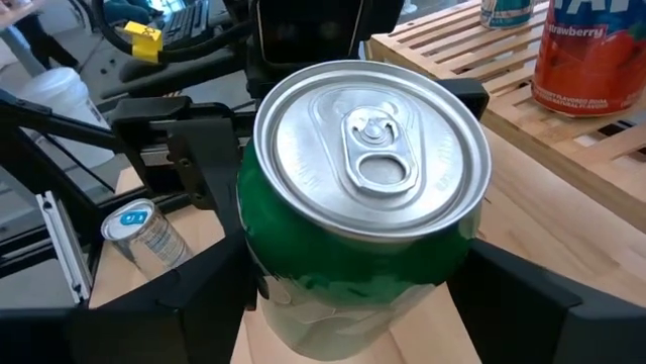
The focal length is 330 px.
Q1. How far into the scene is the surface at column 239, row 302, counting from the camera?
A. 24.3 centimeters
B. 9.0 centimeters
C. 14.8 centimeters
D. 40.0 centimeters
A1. B

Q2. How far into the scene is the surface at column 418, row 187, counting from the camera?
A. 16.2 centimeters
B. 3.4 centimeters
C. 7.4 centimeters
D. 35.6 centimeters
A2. C

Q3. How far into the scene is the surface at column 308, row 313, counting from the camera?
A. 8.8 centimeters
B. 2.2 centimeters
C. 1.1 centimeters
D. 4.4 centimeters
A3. A

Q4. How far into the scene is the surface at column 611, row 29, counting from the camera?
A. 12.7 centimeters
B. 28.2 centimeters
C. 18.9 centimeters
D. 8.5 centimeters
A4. C

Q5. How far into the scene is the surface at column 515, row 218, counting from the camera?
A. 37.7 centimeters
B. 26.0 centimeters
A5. A

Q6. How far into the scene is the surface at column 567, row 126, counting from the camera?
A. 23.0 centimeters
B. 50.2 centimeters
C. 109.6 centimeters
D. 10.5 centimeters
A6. A

